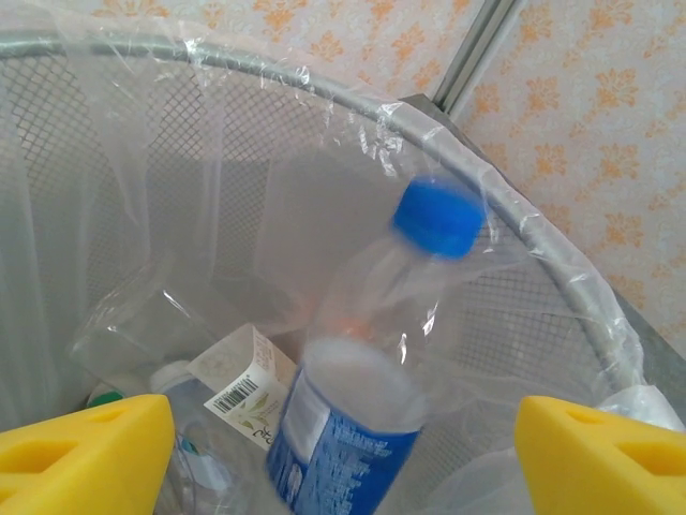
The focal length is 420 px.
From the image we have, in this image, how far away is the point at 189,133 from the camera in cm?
17.2

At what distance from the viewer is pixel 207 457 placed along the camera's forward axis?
292 millimetres

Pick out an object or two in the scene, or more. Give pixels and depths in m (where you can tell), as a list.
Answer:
- white label [244,388]
- blue-capped bottle [370,322]
- blue bottle [332,461]
- bin [536,249]: 0.144 m

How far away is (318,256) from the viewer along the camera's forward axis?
20.5 centimetres

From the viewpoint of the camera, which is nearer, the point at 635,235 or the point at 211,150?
the point at 211,150

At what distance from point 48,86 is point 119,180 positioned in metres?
0.045

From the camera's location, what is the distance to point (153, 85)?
0.155m

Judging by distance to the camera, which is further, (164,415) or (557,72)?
(557,72)

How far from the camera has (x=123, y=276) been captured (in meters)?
0.234

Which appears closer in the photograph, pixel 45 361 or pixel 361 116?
pixel 361 116

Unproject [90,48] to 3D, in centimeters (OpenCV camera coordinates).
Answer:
(-8.5, -7.2, 14.3)

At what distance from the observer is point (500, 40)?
0.618 metres

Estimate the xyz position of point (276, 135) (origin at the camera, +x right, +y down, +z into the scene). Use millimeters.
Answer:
(-25, -50, 172)

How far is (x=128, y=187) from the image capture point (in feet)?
0.606

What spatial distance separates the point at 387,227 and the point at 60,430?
12.7 cm

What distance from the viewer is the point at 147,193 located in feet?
0.628

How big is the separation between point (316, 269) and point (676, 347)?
0.603 meters

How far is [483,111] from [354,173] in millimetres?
605
